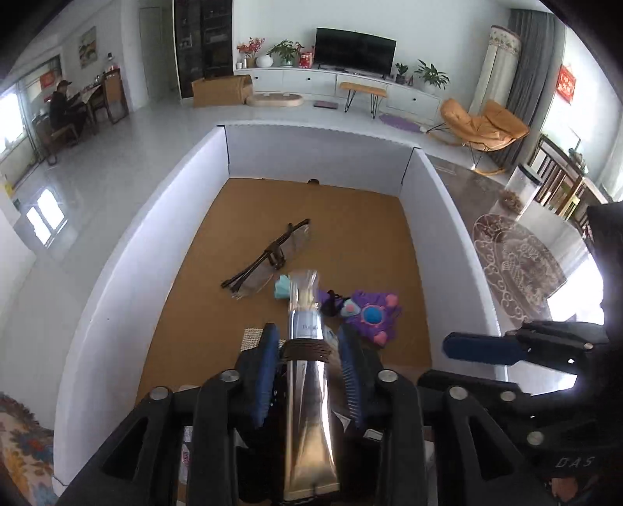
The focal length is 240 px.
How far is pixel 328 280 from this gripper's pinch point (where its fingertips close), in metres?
0.126

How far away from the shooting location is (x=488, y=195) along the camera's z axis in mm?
413

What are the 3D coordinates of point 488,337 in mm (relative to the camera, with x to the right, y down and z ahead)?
(98, 36, 97)

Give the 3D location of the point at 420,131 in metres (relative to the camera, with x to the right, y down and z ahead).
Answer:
(1.163, -1.392, 1.910)

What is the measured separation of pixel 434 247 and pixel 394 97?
2694 mm

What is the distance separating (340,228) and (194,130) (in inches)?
85.58

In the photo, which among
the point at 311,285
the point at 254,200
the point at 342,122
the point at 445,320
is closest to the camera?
the point at 311,285

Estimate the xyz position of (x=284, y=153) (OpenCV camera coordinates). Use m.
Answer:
(-0.031, -0.182, 0.343)

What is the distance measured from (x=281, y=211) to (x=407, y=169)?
0.200 meters

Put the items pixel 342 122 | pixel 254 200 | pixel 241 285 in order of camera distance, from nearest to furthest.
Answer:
pixel 241 285 → pixel 254 200 → pixel 342 122

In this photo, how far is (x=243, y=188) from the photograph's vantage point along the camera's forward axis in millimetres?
342

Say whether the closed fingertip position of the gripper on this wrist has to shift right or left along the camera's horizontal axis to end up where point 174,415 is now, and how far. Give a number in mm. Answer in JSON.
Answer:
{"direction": "left", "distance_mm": 42}

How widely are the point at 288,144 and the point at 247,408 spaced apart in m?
0.357

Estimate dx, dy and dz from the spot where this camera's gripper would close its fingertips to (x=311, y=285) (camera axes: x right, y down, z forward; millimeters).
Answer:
(4, -25, 19)

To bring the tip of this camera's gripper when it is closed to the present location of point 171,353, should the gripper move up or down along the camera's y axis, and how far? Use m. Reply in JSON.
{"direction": "down", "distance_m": 0.043}

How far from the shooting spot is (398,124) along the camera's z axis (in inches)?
76.76

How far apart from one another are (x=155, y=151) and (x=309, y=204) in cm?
200.8

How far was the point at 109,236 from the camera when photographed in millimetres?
1041

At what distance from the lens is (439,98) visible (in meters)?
1.823

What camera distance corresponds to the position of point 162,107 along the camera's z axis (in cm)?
238.0

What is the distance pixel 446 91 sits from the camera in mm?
1789

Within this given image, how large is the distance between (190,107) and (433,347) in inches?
130.25

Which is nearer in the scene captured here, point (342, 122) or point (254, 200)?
point (254, 200)

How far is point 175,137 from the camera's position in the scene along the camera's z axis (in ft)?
5.602

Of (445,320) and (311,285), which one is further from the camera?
(445,320)

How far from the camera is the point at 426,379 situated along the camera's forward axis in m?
0.082

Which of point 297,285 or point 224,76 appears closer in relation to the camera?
point 297,285
